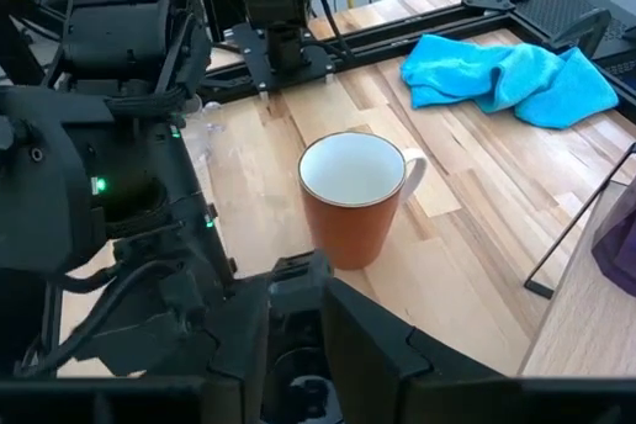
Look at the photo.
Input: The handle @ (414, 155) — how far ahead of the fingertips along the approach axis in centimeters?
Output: About 27.9 cm.
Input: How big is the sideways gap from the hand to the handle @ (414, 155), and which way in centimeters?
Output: I'd say 13.2 cm to the right.
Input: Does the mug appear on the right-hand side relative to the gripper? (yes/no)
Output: Yes
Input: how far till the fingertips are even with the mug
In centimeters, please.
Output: 24.4 cm forward.
